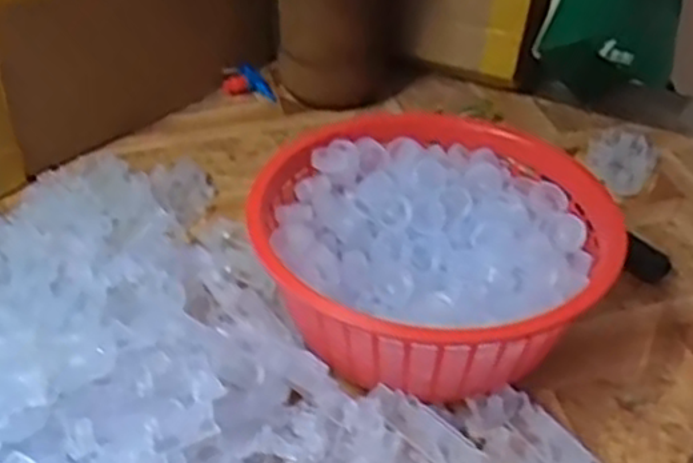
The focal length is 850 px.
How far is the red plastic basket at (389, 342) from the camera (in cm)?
46.6
